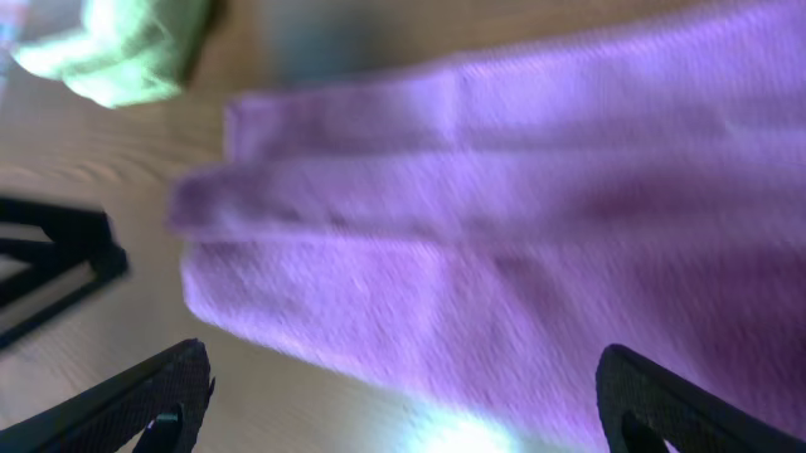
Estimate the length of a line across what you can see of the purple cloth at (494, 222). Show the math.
Physical size ≈ 15.2 cm
Edges: (484, 51), (506, 419)
Size in pixels = √((506 - 484)² + (419 - 51)²) = 369 px
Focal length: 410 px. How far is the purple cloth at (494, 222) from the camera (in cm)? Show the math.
Depth = focal length × physical size / size in pixels = 410 × 15.2 / 369 = 16.9 cm
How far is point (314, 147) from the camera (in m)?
0.232
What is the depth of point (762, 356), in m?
0.115
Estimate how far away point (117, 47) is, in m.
0.287
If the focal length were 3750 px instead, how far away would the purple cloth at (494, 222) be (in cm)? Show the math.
Depth = focal length × physical size / size in pixels = 3750 × 15.2 / 369 = 154.5 cm
